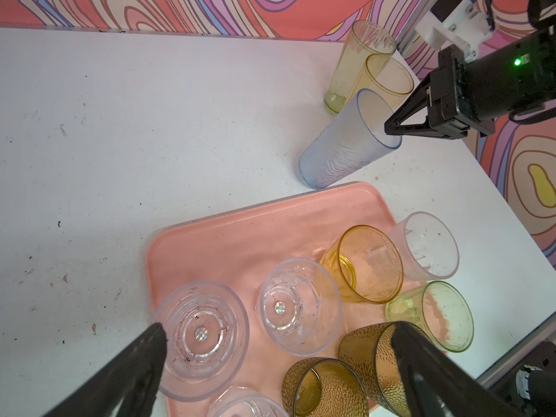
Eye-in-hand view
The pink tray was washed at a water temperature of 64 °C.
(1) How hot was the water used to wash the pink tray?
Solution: 64 °C
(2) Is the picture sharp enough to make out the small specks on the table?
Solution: Yes, it's fairly sharp
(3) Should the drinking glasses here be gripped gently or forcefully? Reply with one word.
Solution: gently
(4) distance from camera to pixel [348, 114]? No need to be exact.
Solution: 29 centimetres, roughly.
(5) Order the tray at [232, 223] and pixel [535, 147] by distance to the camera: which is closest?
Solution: The tray at [232, 223], it seems.
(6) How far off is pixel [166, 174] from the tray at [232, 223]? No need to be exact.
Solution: Close to 12 centimetres.
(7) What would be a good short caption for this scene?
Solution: Robot gripper sorting colourful glasses
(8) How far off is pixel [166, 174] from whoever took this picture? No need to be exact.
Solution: Somewhere near 34 centimetres.
